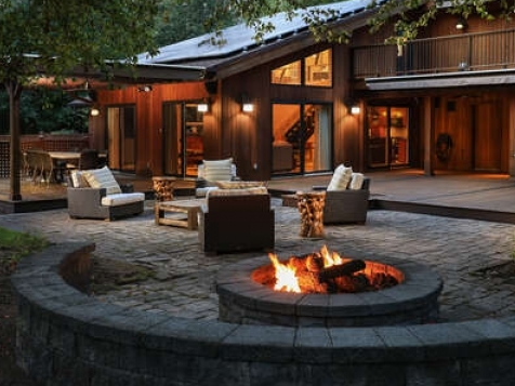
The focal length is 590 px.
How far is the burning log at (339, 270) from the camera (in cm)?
429.7
